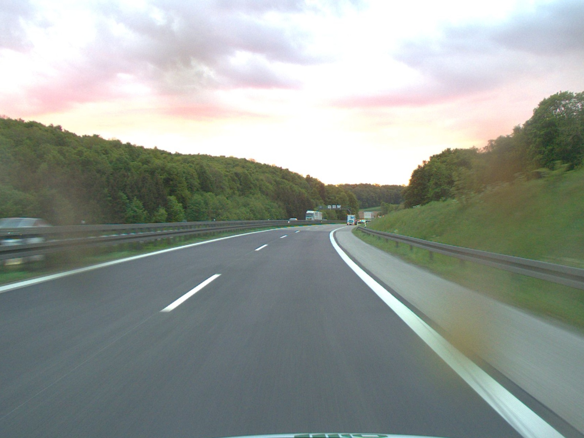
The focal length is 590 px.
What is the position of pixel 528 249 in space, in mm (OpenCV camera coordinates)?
(7486, 916, 18458)

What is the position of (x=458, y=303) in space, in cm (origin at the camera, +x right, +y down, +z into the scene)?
(304, 147, 1067)

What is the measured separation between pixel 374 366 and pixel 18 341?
4384 millimetres

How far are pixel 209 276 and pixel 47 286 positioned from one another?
12.9 ft

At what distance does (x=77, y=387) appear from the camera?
17.6 feet

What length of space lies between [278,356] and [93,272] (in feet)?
34.9

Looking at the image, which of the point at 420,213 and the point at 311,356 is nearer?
the point at 311,356

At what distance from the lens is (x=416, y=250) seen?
75.0 feet

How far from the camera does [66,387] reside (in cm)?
538

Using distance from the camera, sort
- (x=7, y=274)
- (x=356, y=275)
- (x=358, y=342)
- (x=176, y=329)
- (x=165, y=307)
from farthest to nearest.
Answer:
(x=356, y=275)
(x=7, y=274)
(x=165, y=307)
(x=176, y=329)
(x=358, y=342)

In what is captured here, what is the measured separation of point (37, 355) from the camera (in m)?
6.56

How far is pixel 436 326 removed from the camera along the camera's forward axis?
27.6 ft

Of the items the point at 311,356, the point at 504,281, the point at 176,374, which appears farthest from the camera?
the point at 504,281

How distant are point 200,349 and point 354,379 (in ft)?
6.86

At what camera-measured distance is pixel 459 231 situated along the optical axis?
1176 inches

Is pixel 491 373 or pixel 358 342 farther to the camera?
pixel 358 342

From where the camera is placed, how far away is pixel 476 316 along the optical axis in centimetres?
928

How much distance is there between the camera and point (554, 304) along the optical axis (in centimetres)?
941

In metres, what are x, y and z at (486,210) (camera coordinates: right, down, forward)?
(10.12, -0.43, 30.32)

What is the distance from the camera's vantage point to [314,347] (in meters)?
7.10

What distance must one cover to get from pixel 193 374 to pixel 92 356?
1371 mm

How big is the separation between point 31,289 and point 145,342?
602cm

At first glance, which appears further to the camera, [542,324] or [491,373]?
[542,324]
